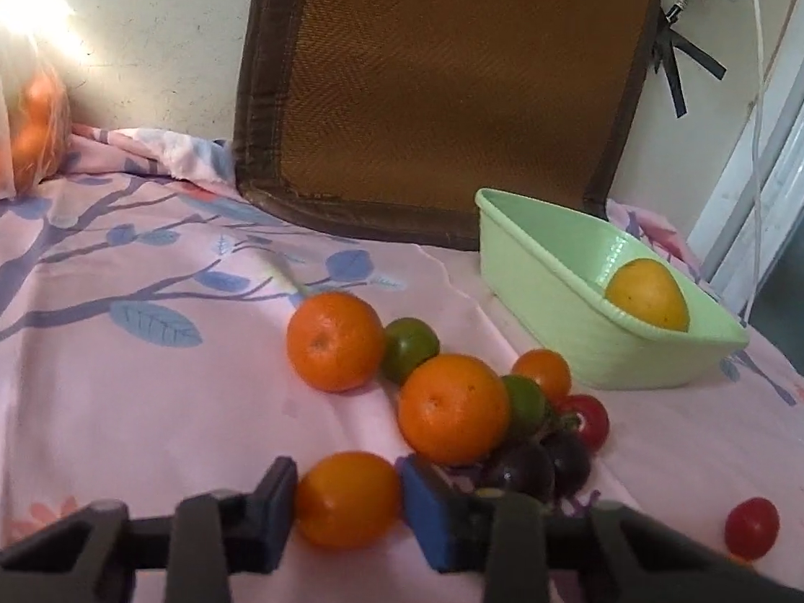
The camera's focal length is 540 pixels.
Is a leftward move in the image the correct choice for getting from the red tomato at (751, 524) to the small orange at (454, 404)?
yes

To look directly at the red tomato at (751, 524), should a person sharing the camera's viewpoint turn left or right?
right

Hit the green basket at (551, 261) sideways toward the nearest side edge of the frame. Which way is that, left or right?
right

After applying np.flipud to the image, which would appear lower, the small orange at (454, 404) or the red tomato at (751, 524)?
the small orange

